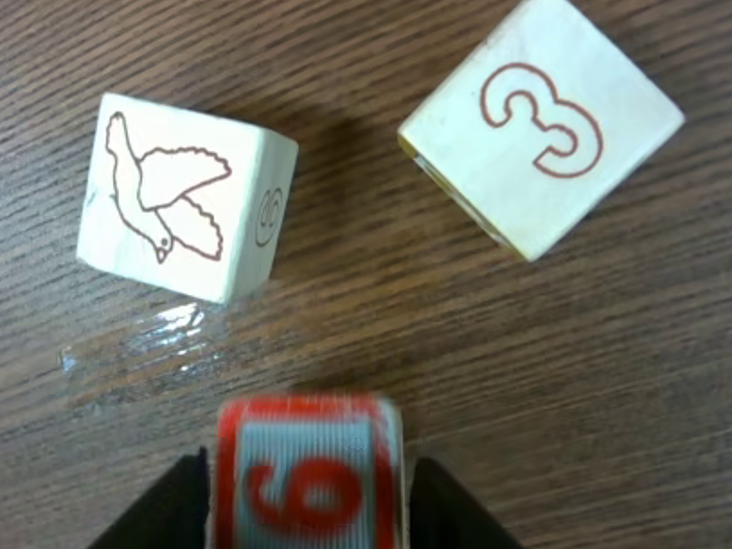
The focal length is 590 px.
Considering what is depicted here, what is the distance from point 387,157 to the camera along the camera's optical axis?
0.120 metres

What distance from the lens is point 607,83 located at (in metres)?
0.087

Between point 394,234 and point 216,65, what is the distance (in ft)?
0.170

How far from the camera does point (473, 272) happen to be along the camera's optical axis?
0.122m

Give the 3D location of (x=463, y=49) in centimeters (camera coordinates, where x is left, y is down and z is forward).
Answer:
(-1.9, -4.4, 11.6)

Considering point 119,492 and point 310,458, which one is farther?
point 119,492

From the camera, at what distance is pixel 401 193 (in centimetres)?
12.1

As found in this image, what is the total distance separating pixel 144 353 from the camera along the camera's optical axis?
0.427 ft

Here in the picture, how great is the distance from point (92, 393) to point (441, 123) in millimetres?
101

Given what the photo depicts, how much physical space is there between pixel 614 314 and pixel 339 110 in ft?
0.226

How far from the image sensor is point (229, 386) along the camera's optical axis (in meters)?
0.130

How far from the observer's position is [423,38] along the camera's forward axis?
11.7 cm

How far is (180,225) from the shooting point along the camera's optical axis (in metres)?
0.095

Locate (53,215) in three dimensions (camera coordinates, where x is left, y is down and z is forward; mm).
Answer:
(72, -14, 127)

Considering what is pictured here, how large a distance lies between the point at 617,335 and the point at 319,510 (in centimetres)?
7.0

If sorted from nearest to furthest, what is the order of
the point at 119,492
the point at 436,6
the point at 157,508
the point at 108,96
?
1. the point at 157,508
2. the point at 108,96
3. the point at 436,6
4. the point at 119,492

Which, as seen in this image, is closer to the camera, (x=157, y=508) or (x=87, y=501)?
(x=157, y=508)

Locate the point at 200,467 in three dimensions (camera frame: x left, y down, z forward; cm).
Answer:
(2.5, 2.9, 8.7)

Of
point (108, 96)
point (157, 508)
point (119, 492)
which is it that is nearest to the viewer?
point (157, 508)

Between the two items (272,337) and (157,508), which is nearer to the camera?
(157,508)

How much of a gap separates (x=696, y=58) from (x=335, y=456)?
0.322ft

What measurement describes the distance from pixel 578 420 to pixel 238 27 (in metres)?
0.108

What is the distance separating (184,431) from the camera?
0.132 meters
